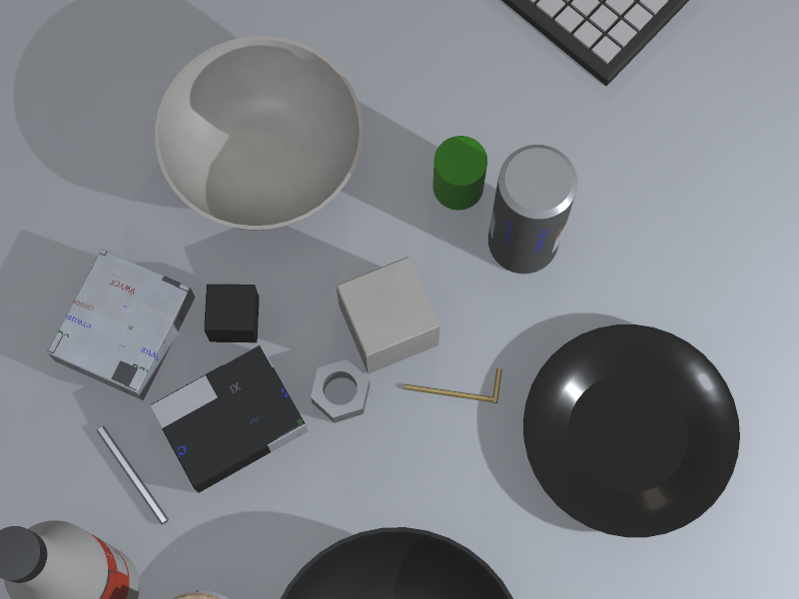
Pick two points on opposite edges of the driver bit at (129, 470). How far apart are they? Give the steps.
Real size ~ 8.5 cm
Edges: (99, 427), (165, 522)
Size in pixels = sqrt((165 - 99)**2 + (522 - 427)**2) = 116 px
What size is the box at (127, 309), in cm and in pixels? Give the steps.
Real size ~ 8.9 cm
Edges: (94, 378), (148, 269)
Size in pixels = sqrt((148 - 94)**2 + (378 - 269)**2) = 122 px
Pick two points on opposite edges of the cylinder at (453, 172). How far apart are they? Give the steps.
Real size ~ 3.7 cm
Edges: (433, 171), (484, 174)
Size in pixels = sqrt((484 - 433)**2 + (174 - 171)**2) = 51 px
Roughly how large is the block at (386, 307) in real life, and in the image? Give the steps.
Real size ~ 7.0 cm
Edges: (371, 271), (406, 357)
Size in pixels = sqrt((406 - 371)**2 + (357 - 271)**2) = 93 px
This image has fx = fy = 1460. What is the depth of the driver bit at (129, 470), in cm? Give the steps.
Depth = focal length * real size / size in pixels = 1460 * 8.5 / 116 = 107.0 cm
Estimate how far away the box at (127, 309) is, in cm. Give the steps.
Depth = focal length * real size / size in pixels = 1460 * 8.9 / 122 = 106.5 cm
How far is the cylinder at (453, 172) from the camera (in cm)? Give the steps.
Depth = focal length * real size / size in pixels = 1460 * 3.7 / 51 = 105.9 cm
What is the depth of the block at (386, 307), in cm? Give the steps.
Depth = focal length * real size / size in pixels = 1460 * 7.0 / 93 = 109.9 cm
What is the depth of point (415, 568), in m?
1.018
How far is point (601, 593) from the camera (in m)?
1.028
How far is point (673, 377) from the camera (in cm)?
106.2
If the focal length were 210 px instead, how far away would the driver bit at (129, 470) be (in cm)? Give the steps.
Depth = focal length * real size / size in pixels = 210 * 8.5 / 116 = 15.4 cm
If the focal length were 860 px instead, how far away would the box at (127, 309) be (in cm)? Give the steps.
Depth = focal length * real size / size in pixels = 860 * 8.9 / 122 = 62.7 cm
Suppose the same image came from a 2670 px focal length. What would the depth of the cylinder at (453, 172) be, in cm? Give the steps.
Depth = focal length * real size / size in pixels = 2670 * 3.7 / 51 = 193.7 cm
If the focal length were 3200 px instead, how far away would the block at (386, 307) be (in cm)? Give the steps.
Depth = focal length * real size / size in pixels = 3200 * 7.0 / 93 = 240.9 cm
